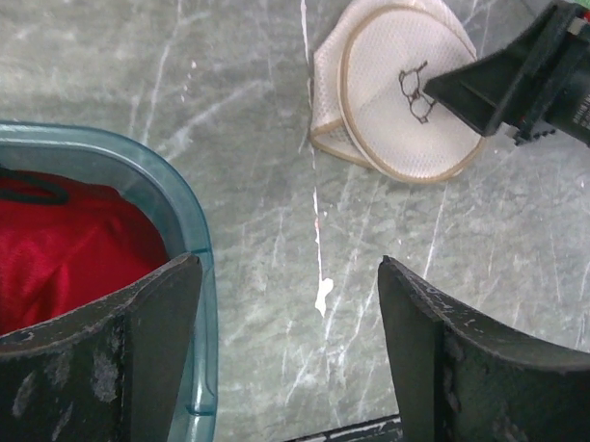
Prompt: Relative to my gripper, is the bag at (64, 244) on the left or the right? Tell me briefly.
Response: Measured against the claw, the bag at (64, 244) lies left.

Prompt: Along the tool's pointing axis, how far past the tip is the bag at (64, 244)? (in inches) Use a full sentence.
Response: The fingertips would draw level with the bag at (64, 244) after a forward move of 1.9 inches.

